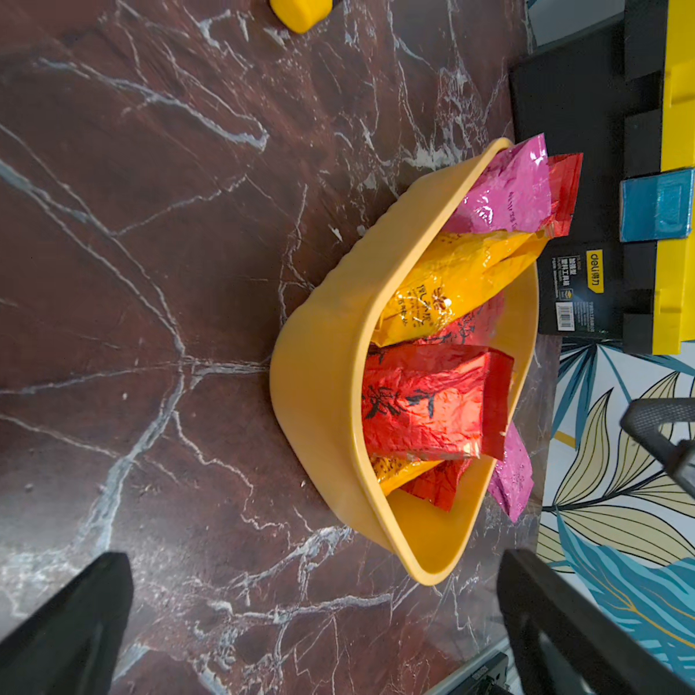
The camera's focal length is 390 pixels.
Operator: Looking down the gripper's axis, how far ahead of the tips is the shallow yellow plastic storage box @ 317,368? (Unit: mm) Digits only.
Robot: 75
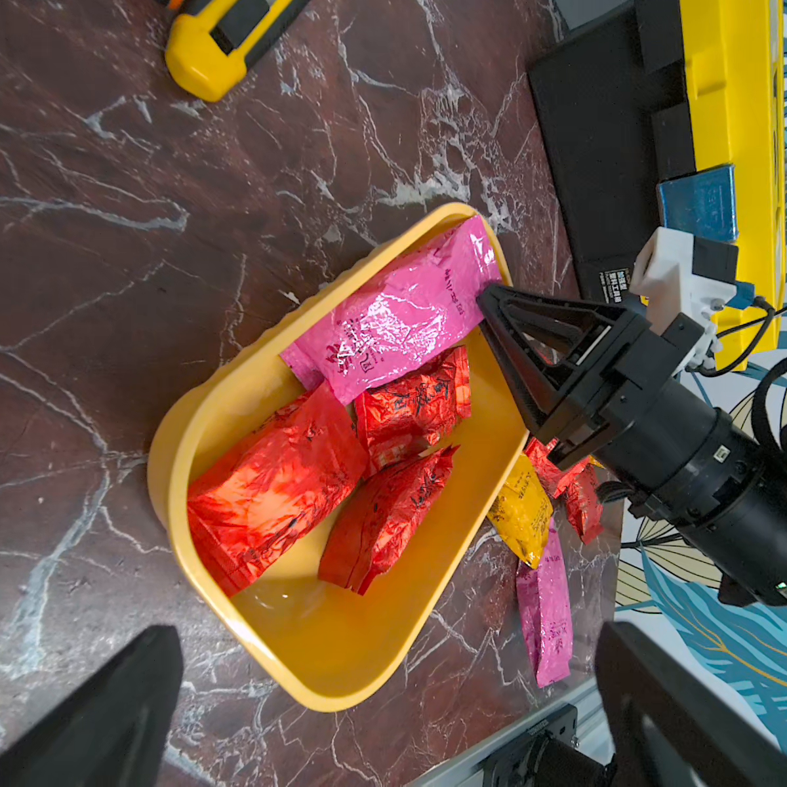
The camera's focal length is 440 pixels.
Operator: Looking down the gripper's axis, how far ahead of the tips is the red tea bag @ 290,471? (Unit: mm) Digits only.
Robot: 115
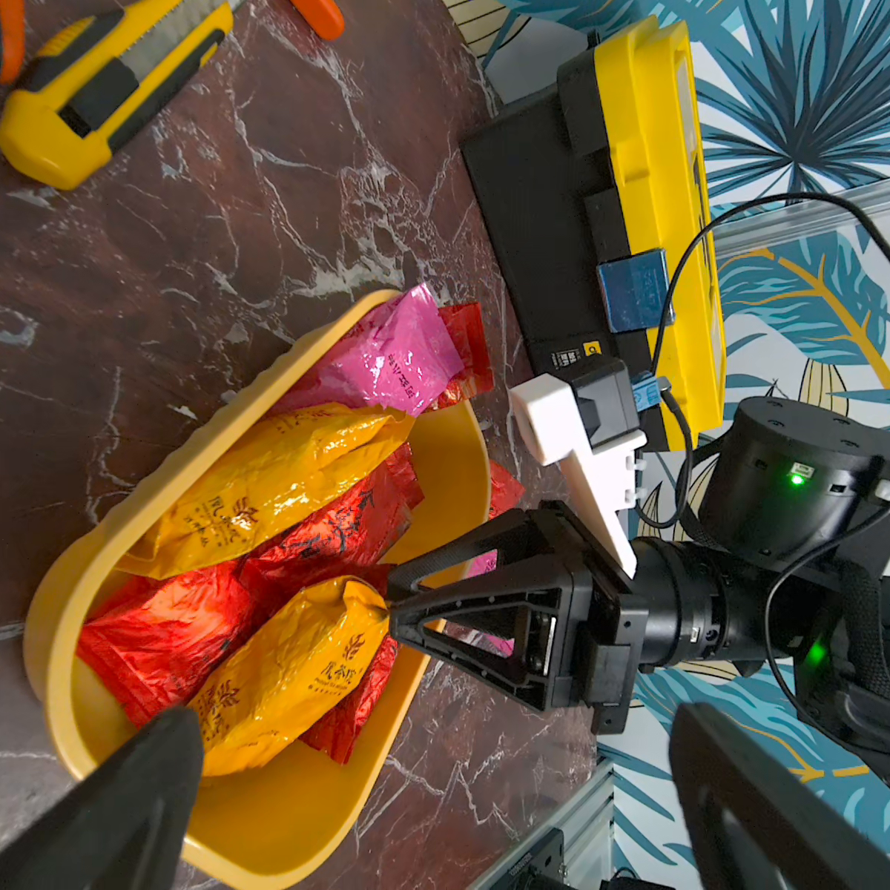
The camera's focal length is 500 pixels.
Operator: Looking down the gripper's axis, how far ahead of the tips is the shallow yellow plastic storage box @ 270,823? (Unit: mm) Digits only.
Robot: 57
